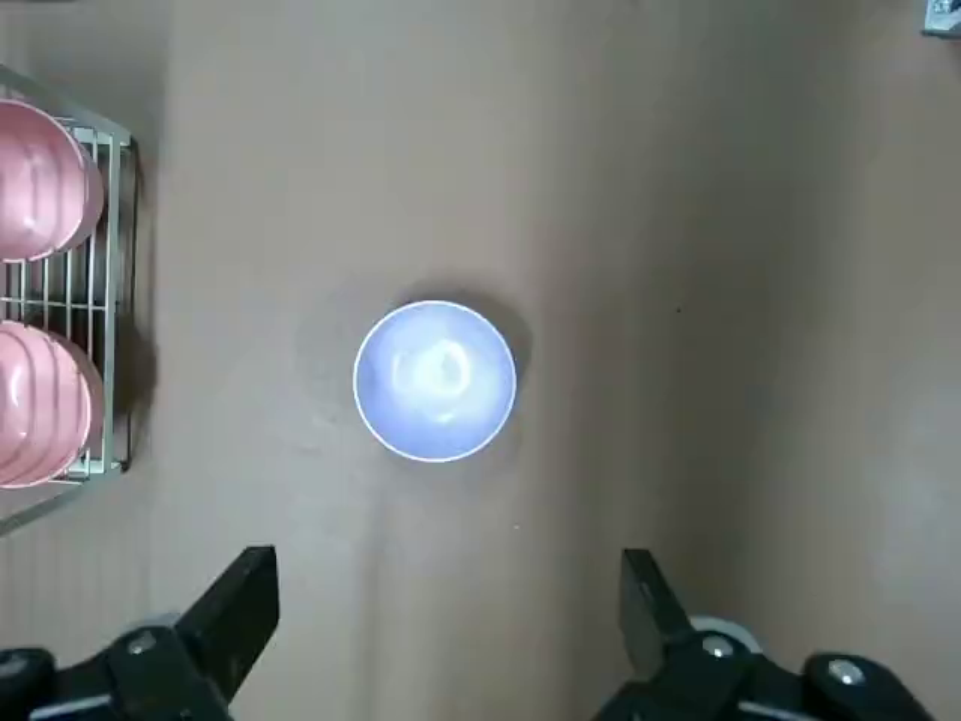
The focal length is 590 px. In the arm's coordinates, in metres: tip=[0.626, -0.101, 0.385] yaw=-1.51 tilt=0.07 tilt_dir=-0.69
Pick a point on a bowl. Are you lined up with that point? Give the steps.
Bowl: pixel (436, 374)
Spot straight below the gripper: (462, 391)
Error right in the image ≈ -0.023 m
Error up in the image ≈ 0.015 m
Image right, in the arm's axes = (cos(yaw), sin(yaw)) = (cos(-1.51), sin(-1.51)) = (0.061, -0.998)
Image up, in the arm's axes = (-sin(yaw), cos(yaw)) = (0.998, 0.061)
Move = error right × image right + error up × image up = -0.023 × (0.061, -0.998) + 0.015 × (0.998, 0.061) = (0.014, 0.024) m
New position = tip + move = (0.626, -0.101) + (0.014, 0.024) = (0.640, -0.077) m
Distance to move = √(0.014² + 0.024²) = 0.028 m
Lined up (within 0.02 m)? 0.028 ≥ 0.02, so no
